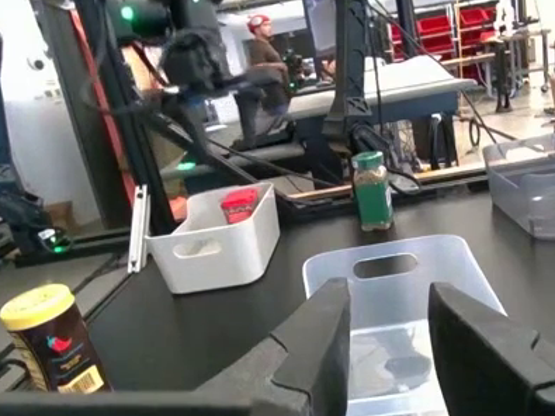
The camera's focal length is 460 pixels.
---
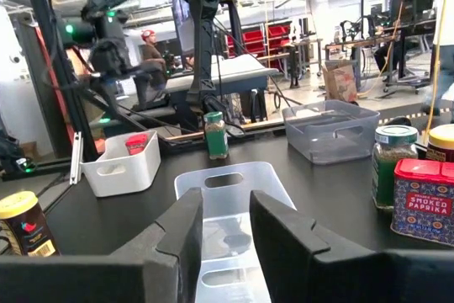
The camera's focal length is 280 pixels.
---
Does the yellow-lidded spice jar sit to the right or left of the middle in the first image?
left

